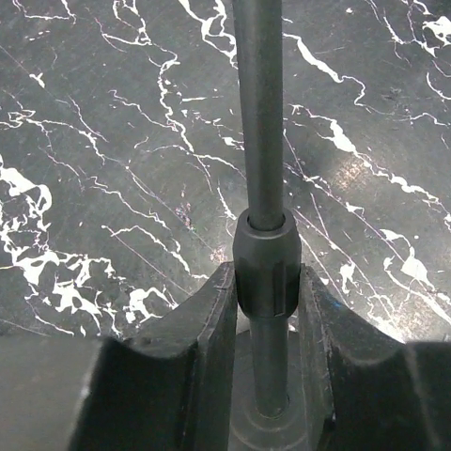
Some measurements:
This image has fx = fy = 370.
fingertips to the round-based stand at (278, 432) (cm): 9
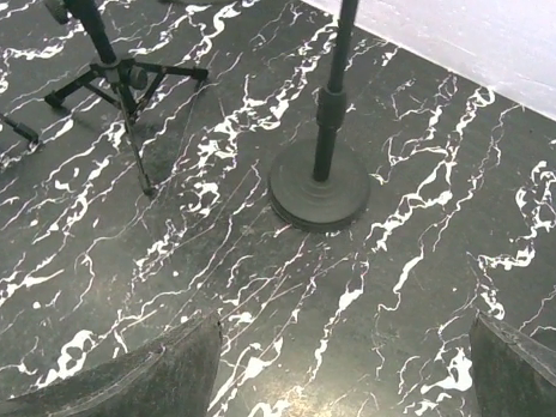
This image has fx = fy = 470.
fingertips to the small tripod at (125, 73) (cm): 44
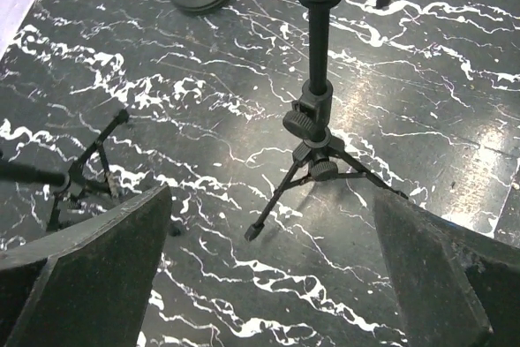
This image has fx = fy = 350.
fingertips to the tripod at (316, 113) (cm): 10
